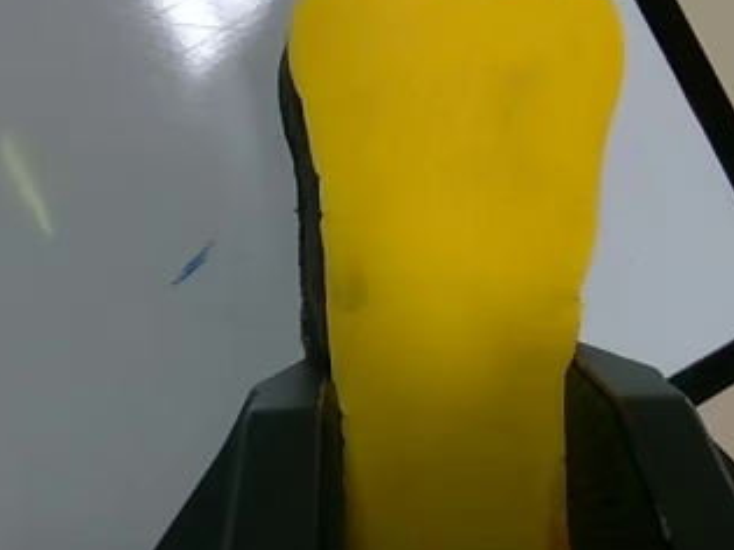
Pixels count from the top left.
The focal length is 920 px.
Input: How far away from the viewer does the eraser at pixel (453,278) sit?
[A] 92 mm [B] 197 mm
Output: [A]
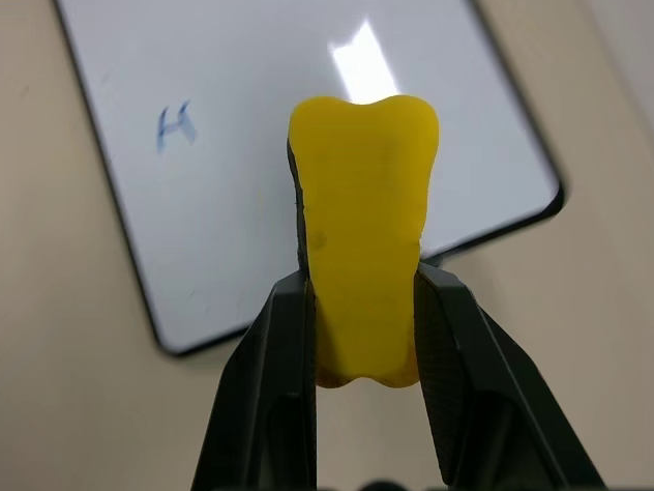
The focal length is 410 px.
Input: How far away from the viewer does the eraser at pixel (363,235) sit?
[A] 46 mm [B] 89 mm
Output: [B]
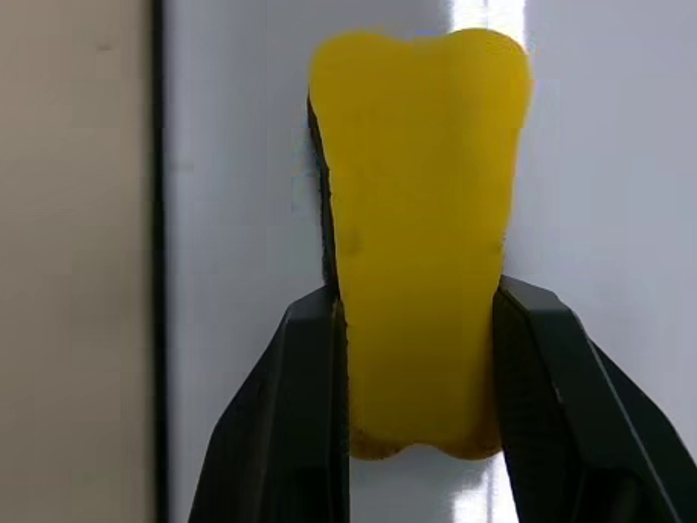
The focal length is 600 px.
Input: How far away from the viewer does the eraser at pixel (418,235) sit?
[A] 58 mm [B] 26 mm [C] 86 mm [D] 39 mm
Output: [C]
